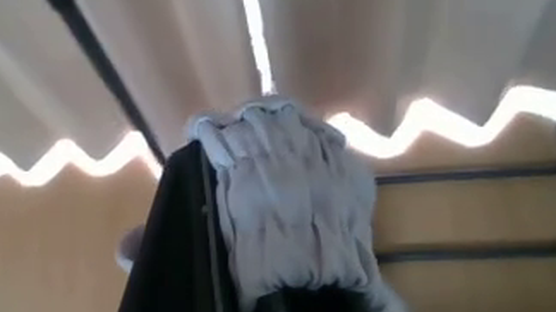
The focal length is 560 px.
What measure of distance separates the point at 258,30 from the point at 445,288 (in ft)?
2.005

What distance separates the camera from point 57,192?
4.173ft

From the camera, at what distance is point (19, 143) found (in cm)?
118.6

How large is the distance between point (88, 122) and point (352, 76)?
1.729 feet

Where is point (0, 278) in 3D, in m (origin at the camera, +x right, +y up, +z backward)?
(-0.642, -0.283, -1.203)

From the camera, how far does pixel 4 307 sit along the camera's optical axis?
3.852ft

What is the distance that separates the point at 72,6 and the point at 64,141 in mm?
810

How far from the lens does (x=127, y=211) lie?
1.235m

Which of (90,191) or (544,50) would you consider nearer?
(544,50)

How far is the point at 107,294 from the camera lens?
116.5cm

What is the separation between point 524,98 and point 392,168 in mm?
271

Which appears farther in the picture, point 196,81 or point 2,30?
point 196,81

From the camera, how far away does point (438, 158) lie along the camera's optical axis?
47.63 inches

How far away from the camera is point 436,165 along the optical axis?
1204 mm

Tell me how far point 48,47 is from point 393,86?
615 mm

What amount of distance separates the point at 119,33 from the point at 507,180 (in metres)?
0.795

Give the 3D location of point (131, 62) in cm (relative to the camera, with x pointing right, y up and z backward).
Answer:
(-24.8, 15.9, -92.1)

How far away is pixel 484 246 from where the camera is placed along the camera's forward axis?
1.132m

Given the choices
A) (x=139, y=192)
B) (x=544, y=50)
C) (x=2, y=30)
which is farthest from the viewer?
(x=139, y=192)

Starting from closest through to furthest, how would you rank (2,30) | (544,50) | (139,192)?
(2,30) < (544,50) < (139,192)

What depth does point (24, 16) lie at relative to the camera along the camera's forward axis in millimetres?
805

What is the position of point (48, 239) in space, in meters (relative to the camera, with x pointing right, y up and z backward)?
(-0.532, -0.191, -1.228)

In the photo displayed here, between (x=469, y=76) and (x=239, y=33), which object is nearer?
(x=239, y=33)
